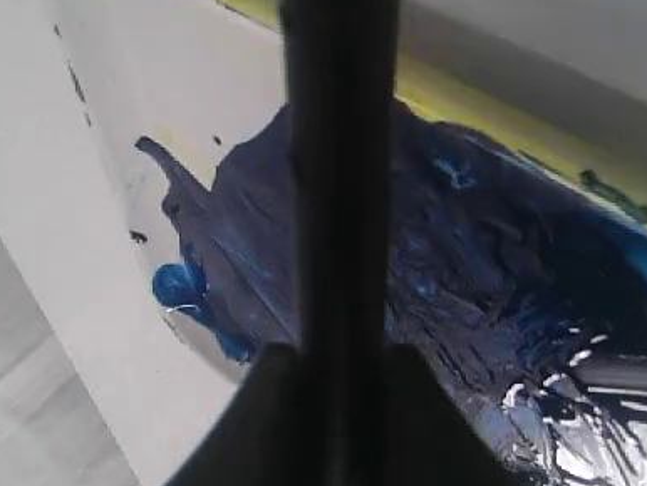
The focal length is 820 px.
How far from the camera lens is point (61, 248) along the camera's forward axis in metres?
0.450

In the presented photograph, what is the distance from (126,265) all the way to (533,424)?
0.750ft

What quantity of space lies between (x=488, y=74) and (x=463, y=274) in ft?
0.175

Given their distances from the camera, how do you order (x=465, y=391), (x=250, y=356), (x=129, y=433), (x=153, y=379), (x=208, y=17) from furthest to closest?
(x=129, y=433), (x=153, y=379), (x=250, y=356), (x=465, y=391), (x=208, y=17)

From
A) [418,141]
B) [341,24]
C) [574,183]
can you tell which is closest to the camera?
[341,24]

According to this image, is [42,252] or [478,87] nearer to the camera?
[478,87]

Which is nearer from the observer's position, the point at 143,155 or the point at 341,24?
the point at 341,24

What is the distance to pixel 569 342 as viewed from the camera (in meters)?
0.170

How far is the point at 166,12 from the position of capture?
0.201 metres

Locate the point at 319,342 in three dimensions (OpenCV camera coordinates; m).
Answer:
(0.000, 0.012, 0.099)

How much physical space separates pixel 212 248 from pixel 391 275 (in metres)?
0.095

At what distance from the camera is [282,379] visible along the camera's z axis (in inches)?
4.09

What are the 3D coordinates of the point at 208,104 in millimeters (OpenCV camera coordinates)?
(-31, -37, 219)

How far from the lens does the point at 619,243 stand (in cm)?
14.2

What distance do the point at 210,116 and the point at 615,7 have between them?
0.128m

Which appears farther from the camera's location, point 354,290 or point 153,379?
point 153,379

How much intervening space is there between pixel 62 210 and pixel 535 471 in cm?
26.8

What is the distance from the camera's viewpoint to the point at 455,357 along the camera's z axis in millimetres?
207

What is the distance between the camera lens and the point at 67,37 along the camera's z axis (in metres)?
0.232

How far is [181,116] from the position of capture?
235 millimetres

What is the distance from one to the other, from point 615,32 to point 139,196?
0.647 feet

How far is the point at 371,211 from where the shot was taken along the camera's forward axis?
0.292 feet

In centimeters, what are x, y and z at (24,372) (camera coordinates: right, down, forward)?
(-24.9, 10.7, 70.2)
